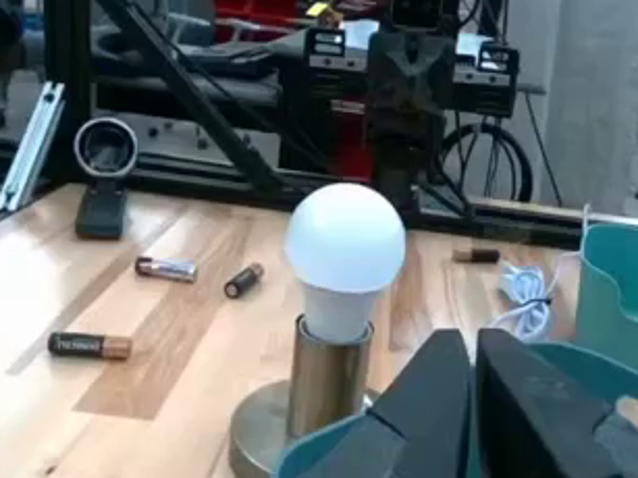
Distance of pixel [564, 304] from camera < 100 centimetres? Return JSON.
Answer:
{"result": true}
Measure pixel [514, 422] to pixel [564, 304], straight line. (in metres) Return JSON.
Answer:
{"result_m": 0.559}
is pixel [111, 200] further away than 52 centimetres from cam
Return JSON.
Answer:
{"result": true}
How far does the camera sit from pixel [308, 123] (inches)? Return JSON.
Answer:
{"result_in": 44.1}
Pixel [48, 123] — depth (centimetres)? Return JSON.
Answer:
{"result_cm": 73.1}
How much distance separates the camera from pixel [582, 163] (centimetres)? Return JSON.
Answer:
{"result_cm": 246.7}
